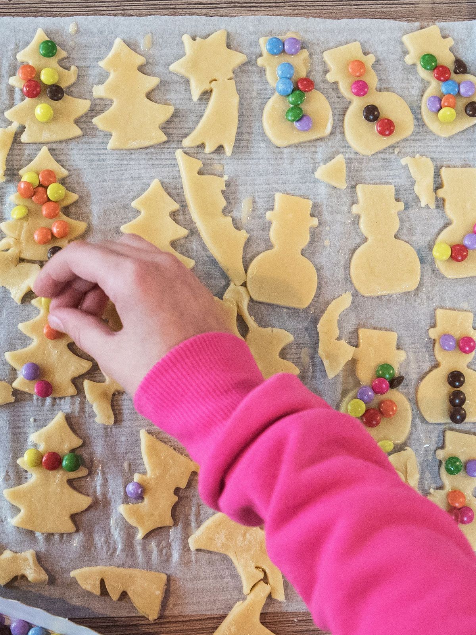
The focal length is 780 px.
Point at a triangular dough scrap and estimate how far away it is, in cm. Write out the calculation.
Location: (127, 583)
Edge pixels: (71, 571), (163, 597)
Size in the image = sqrt((163 - 71)^2 + (597 - 571)^2) = 96 px
True size ≈ 6.8 cm
Depth = focal length * true size / size in the image = 780 * 6.8 / 96 = 55.2 cm
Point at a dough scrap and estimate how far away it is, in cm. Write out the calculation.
Location: (212, 217)
Edge pixels: (180, 150), (242, 282)
Size in the image = sqrt((242 - 180)^2 + (282 - 150)^2) = 146 px
True size ≈ 10.9 cm
Depth = focal length * true size / size in the image = 780 * 10.9 / 146 = 58.2 cm
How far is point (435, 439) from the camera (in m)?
0.594
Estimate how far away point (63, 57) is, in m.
0.584
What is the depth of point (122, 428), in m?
0.575
